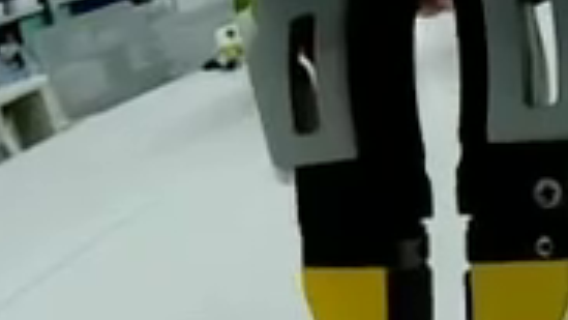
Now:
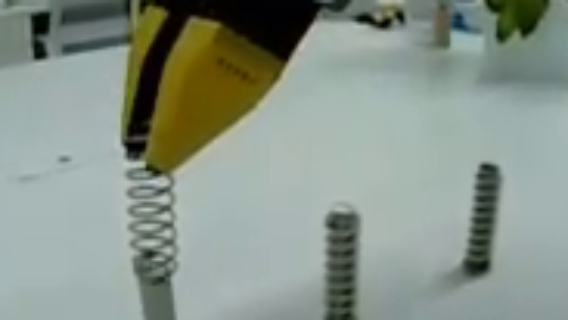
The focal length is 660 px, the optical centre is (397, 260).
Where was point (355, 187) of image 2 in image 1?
[223, 274]
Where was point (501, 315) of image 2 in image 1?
out of view
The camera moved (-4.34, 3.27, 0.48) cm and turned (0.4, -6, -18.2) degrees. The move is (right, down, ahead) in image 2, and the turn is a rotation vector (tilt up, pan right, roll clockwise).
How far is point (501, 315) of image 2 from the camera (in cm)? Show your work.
Match in image 1: out of view, so can't triangulate
Depth ≈ 31.7 cm
